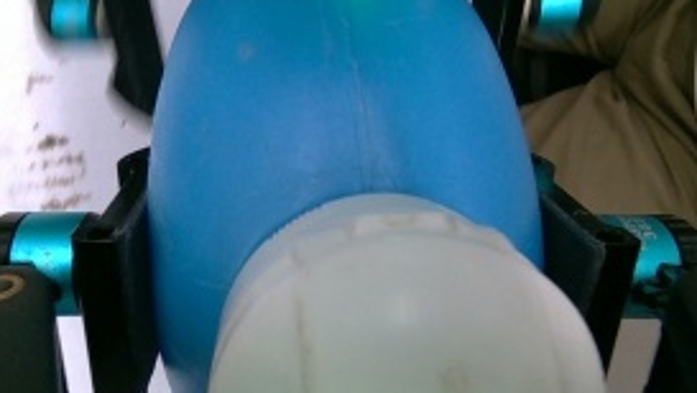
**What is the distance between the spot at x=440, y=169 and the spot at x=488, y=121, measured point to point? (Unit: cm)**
About 1.3 centimeters apart.

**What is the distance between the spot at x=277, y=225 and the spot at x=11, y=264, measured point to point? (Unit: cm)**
About 4.1 centimeters apart.

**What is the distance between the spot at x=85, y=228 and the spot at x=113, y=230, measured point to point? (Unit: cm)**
About 0.4 centimeters apart.

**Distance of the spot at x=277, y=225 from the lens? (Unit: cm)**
Estimated at 7.4 centimeters.

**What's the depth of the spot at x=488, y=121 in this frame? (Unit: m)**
About 0.086 meters.

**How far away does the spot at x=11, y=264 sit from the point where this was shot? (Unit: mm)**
I'd say 77 millimeters.

